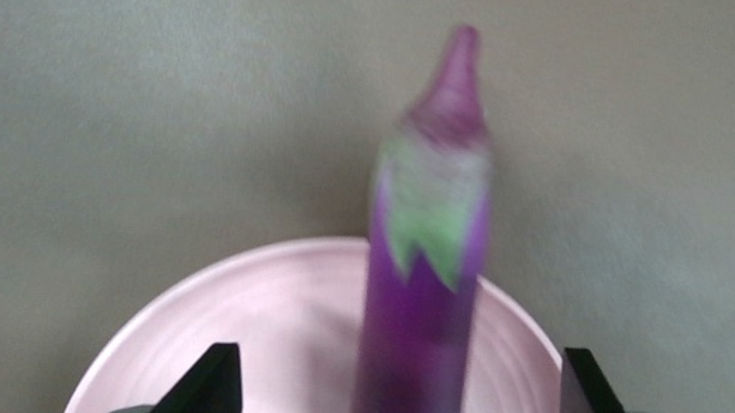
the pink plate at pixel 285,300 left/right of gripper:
left
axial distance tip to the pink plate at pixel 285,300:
4.3 cm
